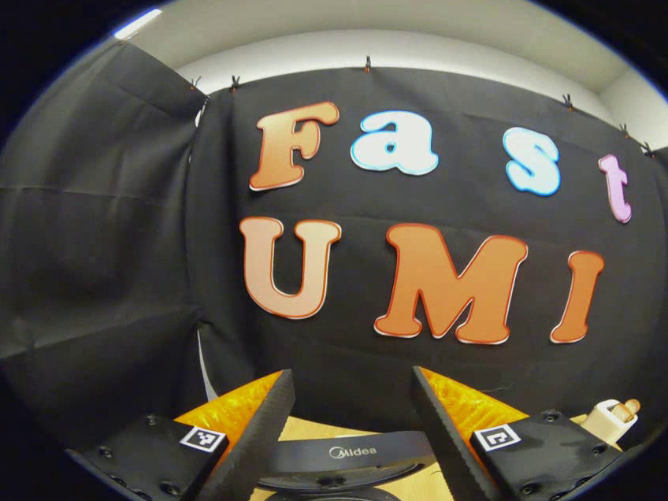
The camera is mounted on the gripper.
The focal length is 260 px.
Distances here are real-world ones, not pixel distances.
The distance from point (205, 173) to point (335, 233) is 0.58 meters.
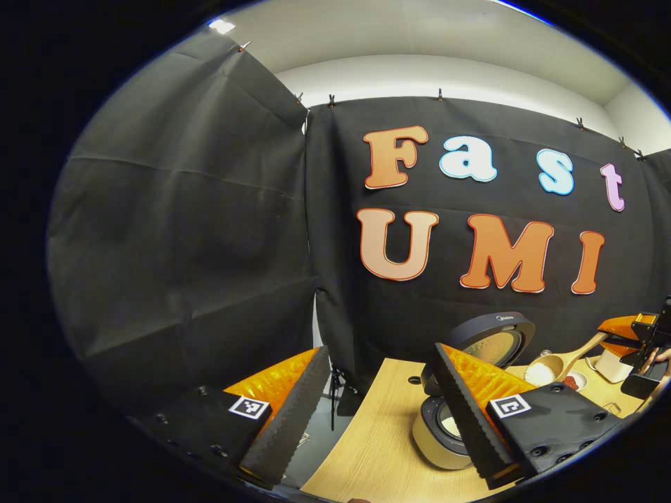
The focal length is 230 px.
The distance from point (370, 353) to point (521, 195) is 1.07 meters.
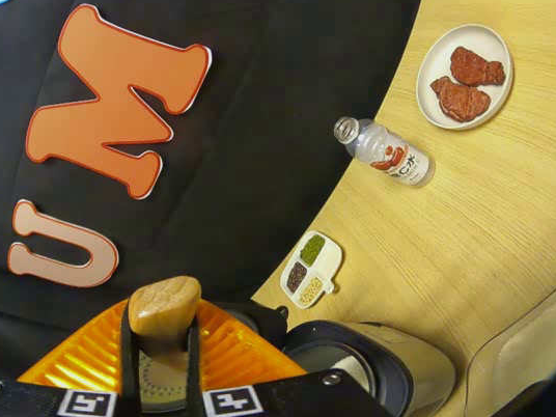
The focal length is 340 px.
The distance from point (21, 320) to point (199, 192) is 0.79 meters.
